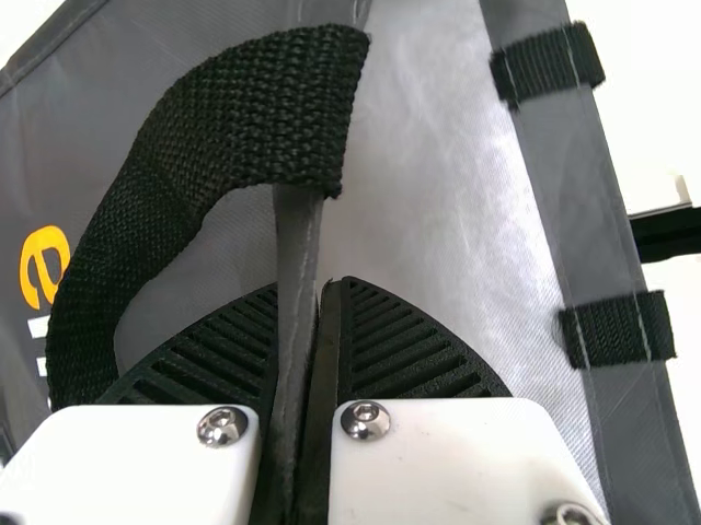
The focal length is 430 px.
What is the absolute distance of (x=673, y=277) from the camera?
31.0 cm

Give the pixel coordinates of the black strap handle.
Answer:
(220, 120)
